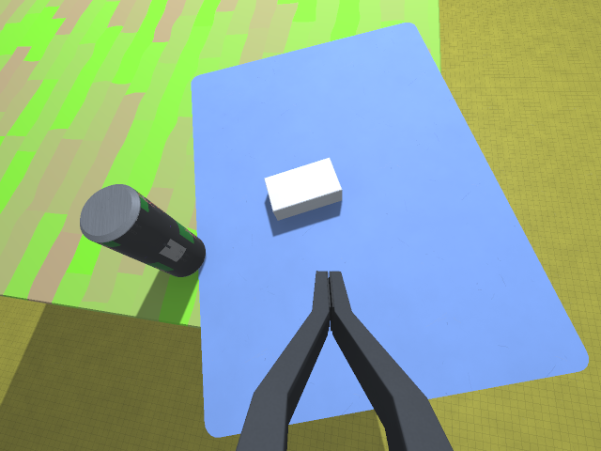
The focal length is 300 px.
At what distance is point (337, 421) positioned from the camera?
1028mm

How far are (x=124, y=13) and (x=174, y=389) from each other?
1.195 metres

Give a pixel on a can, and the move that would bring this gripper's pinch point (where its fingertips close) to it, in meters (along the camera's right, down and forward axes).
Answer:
(141, 231), offset (-0.146, -0.022, 0.110)

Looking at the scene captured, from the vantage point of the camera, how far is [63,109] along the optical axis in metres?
0.501

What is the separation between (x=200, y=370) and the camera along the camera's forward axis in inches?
45.40

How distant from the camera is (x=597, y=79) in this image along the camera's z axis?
4.616ft

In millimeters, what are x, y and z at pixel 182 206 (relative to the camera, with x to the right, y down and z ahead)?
(-157, -26, 394)

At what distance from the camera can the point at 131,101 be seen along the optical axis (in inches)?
19.13

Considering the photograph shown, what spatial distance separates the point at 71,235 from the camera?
400 millimetres

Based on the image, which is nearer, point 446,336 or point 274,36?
point 446,336

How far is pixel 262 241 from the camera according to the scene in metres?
0.357

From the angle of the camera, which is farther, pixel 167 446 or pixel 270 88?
pixel 167 446

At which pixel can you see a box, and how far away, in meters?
(303, 189), 0.345 meters

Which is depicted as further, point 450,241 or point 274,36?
point 274,36

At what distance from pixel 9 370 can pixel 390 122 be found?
1.773 m

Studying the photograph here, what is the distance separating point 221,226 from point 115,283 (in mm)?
146

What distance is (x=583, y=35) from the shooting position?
1518 millimetres

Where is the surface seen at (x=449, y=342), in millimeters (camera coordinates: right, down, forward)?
(146, 114, 290)

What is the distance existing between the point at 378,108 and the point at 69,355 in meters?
1.543
